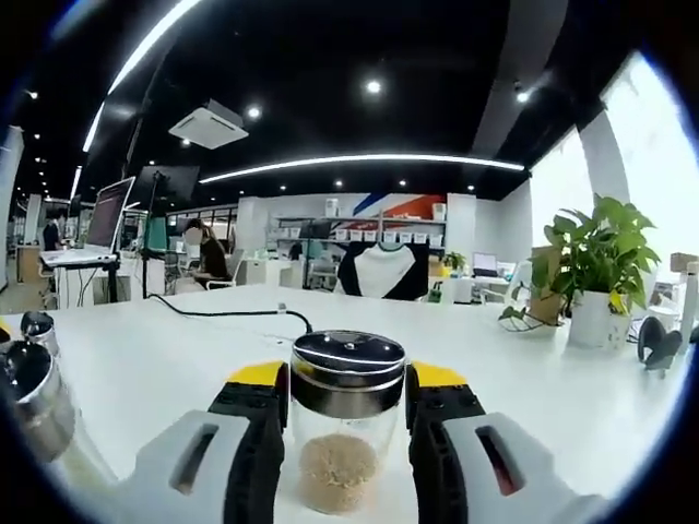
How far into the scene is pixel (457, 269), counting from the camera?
263.8 cm.
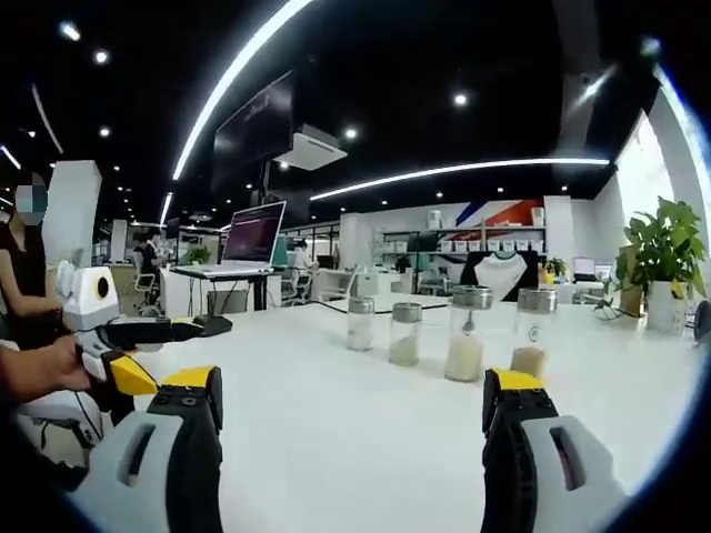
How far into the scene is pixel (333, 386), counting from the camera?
25.4 cm.
